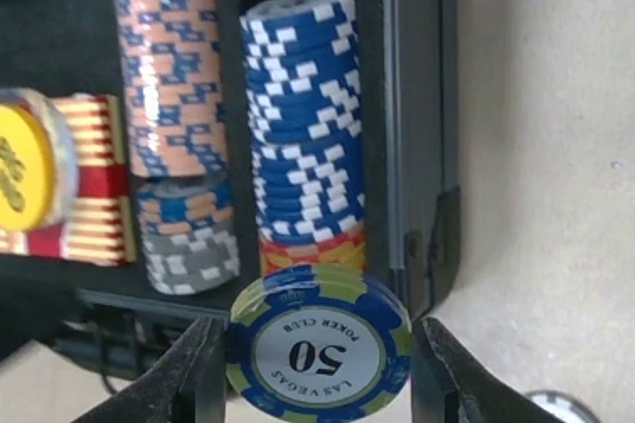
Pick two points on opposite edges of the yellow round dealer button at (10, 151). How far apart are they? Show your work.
Real size ≈ 4.8 cm
Edges: (10, 107), (10, 230)
Size in the image = 230 − 107 = 123 px
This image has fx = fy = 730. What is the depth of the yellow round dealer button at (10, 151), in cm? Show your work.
Depth = focal length × real size ÷ size in the image = 730 × 4.8 ÷ 123 = 28.5 cm
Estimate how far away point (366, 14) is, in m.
0.215
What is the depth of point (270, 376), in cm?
15.3
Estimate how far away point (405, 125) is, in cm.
21.7
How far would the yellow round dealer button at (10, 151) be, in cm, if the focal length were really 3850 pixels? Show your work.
Depth = focal length × real size ÷ size in the image = 3850 × 4.8 ÷ 123 = 150.2 cm
